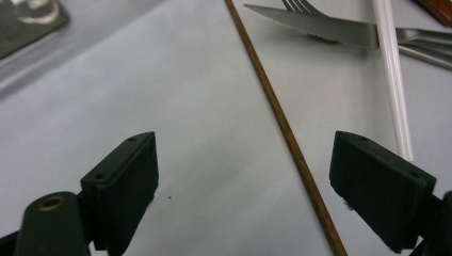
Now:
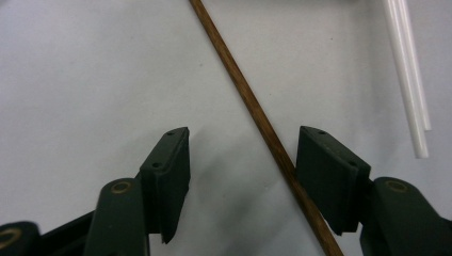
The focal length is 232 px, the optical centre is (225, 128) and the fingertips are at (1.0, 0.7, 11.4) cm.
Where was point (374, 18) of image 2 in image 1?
[378, 76]
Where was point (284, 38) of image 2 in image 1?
[311, 83]
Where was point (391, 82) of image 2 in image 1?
[388, 124]
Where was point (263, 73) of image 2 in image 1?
[295, 106]
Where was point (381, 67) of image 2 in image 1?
[381, 112]
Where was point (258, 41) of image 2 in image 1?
[293, 83]
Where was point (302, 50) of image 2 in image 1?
[324, 93]
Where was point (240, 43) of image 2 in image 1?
[279, 82]
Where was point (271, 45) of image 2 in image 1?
[302, 87]
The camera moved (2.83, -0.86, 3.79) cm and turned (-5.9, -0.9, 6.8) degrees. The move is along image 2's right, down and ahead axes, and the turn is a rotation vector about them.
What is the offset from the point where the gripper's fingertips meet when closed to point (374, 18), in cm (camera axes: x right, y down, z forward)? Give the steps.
Same point in image 1: (378, 76)
Lens distortion: small
Without the rotation = (378, 76) rotated by (5.9, 0.9, -6.8) degrees = (380, 31)
Parallax in y = 31 - 18 = 13 px
Pixels from centre = 31 - 128 = -97 px
Depth = (focal length * move down - pixels from centre * move ahead) / parallax = (232 * (-0.86) - (-97) * 3.79) / 13 = (-199.52 - (-367.63)) / 13 = 168.11 / 13 = 12.9 cm
Right of the camera = (x - centre x) * depth / focal length = (374 - 225) * 12.9 / 232 = 8.3 cm
Down from the camera = (y - centre y) * depth / focal length = (18 - 128) * 12.9 / 232 = -6.1 cm
Offset = (right, down, depth) - fingertips = (8.3, -6.1, 12.9) - (1.0, 0.7, 11.4) = (7.3, -6.8, 1.5) cm
Between the fingers? no
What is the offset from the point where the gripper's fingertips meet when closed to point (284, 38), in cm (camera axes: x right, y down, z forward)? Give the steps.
Same point in image 1: (311, 83)
Lens distortion: small
Without the rotation = (311, 83) rotated by (5.9, 0.9, -6.8) degrees = (310, 47)
Parallax in x = 310 - 284 = 26 px
Pixels from centre = 310 - 225 = 85 px
Depth = (focal length * move right - pixels from centre * move ahead) / parallax = (232 * 2.83 - 85 * 3.79) / 26 = (656.56 - 322.15) / 26 = 334.41 / 26 = 12.9 cm
Right of the camera = (x - centre x) * depth / focal length = (284 - 225) * 12.9 / 232 = 3.3 cm
Down from the camera = (y - centre y) * depth / focal length = (38 - 128) * 12.9 / 232 = -5.0 cm
Offset = (right, down, depth) - fingertips = (3.3, -5.0, 12.9) - (1.0, 0.7, 11.4) = (2.3, -5.7, 1.5) cm
Between the fingers? no
